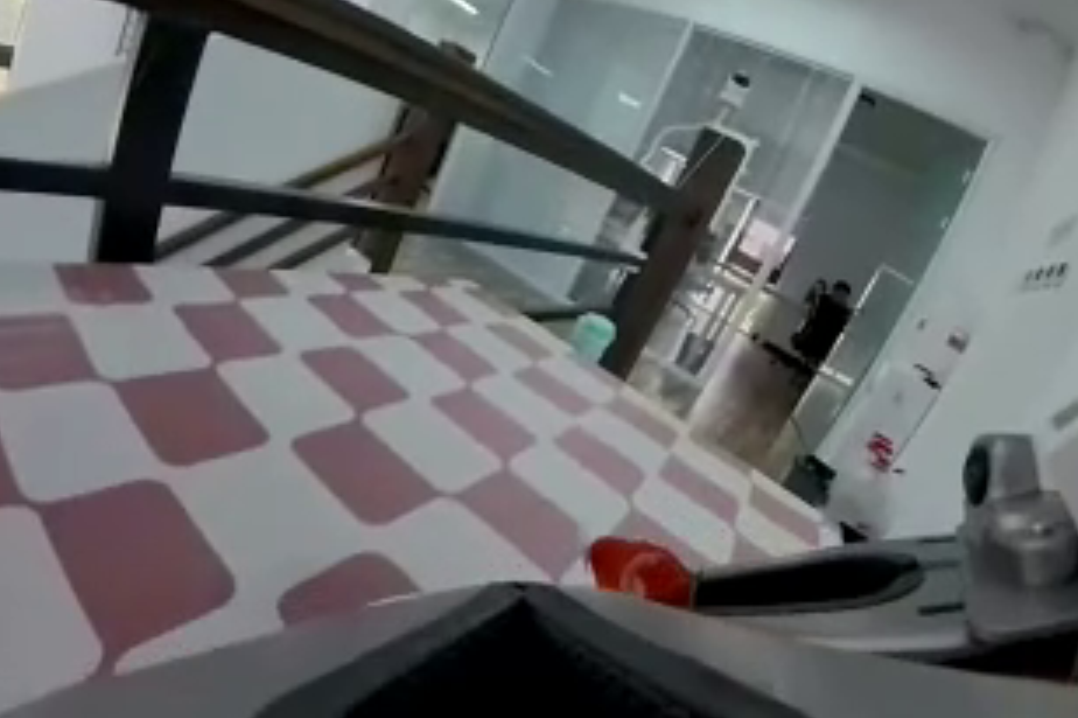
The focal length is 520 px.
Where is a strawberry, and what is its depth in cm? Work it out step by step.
Pixel: (635, 569)
Endpoints: (586, 557), (692, 581)
Apparent span = √((692 - 586)² + (581 - 557)²) = 109 px
True span ≈ 3.4 cm
Distance from the camera = focal length × true span / apparent span = 520 × 3.4 / 109 = 16.2 cm
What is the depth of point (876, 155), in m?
2.905
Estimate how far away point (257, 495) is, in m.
0.249
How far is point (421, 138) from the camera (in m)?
2.373
